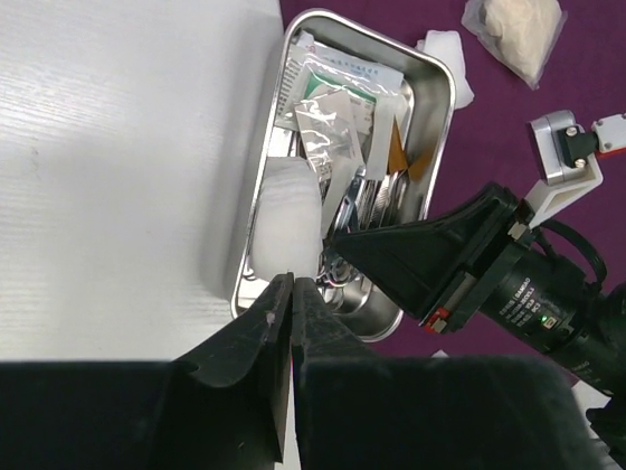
What's the depth of the spot at (372, 141) in this frame, in cm?
36.7 centimetres
What's the depth of the spot at (352, 218) in this frame, in cm?
38.2 centimetres
What's the depth of the spot at (347, 113) in this frame, in cm?
35.3 centimetres
What's the depth of the spot at (494, 240) in this frame, in cm?
26.8 centimetres
